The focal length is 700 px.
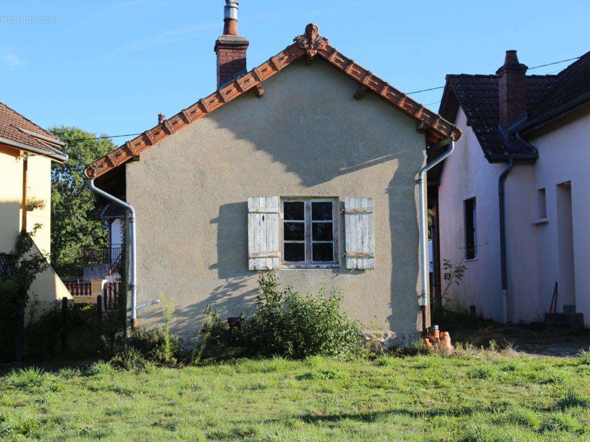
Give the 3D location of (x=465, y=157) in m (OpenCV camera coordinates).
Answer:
(4.38, -1.64, 17.92)

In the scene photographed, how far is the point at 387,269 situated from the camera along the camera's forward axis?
450 inches

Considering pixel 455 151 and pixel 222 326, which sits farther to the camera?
pixel 455 151

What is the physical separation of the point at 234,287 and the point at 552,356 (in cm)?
508

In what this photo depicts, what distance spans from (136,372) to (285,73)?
5.35 meters

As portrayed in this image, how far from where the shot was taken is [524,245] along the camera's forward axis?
1545cm

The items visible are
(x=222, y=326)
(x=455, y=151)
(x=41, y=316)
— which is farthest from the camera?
(x=455, y=151)

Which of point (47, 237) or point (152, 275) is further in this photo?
point (47, 237)

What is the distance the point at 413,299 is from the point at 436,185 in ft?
30.0

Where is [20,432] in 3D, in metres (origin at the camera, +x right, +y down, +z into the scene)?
(-2.69, 2.08, 6.84)

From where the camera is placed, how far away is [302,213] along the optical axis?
1163 centimetres

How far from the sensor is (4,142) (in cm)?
1563

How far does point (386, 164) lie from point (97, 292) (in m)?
20.5

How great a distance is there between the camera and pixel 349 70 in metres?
11.4

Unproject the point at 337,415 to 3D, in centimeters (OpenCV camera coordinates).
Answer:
(43, 199, 715)

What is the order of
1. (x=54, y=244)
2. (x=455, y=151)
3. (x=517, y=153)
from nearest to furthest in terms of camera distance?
1. (x=517, y=153)
2. (x=455, y=151)
3. (x=54, y=244)

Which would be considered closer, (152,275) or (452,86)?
(152,275)

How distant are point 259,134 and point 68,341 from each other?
5.87m

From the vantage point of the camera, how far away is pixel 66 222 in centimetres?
4402

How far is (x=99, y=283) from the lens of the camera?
29.1 metres

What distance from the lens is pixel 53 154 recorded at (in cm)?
1761

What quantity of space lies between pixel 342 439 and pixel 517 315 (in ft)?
34.0

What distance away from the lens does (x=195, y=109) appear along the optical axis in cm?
1126
